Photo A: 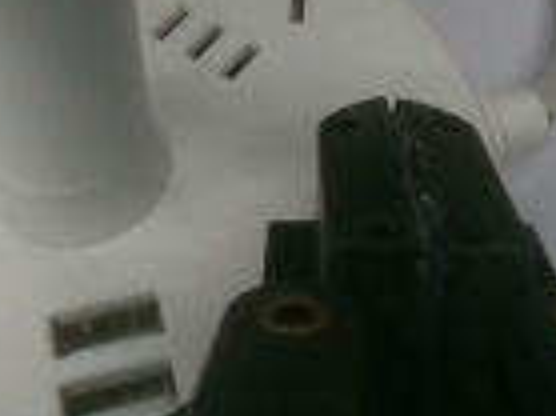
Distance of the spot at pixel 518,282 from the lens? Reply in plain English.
The spot at pixel 518,282 lies at roughly 7.6 cm from the camera.
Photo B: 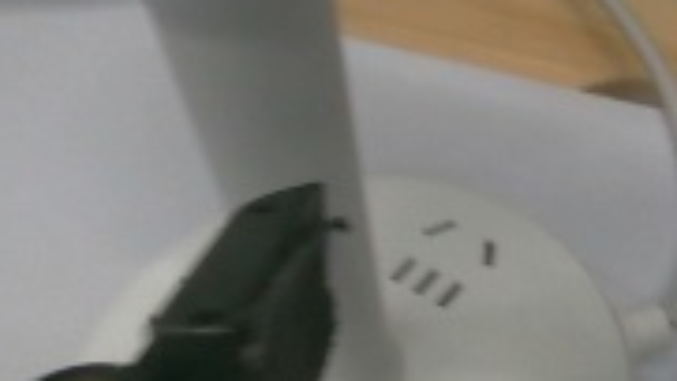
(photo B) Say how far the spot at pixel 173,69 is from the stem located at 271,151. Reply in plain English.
The spot at pixel 173,69 and the stem located at 271,151 are 1.7 cm apart.
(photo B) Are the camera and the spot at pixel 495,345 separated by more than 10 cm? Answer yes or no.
Yes
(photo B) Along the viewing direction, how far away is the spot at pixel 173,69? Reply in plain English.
From where the picture was taken, the spot at pixel 173,69 is about 11.0 cm away.
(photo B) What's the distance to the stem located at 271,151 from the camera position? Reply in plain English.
The stem located at 271,151 has a depth from the camera of 11.4 cm.
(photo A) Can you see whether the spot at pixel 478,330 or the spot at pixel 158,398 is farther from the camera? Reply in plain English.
When the spot at pixel 478,330 and the spot at pixel 158,398 are compared by camera distance, the farther is the spot at pixel 158,398.
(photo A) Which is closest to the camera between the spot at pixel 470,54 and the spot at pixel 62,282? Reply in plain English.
Between the spot at pixel 470,54 and the spot at pixel 62,282, the one more in the foreground is the spot at pixel 62,282.
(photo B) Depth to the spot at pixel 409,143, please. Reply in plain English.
The spot at pixel 409,143 has a depth from the camera of 25.9 cm.
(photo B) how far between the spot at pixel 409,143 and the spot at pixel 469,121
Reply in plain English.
As the crow flies, the spot at pixel 409,143 to the spot at pixel 469,121 is 2.2 cm.
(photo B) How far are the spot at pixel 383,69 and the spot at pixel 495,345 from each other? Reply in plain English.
The Euclidean distance from the spot at pixel 383,69 to the spot at pixel 495,345 measures 14.5 cm.
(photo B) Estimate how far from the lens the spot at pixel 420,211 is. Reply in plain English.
The estimated depth of the spot at pixel 420,211 from the camera is 19.6 cm.
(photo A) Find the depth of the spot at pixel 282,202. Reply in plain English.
The spot at pixel 282,202 lies at roughly 11.5 cm from the camera.
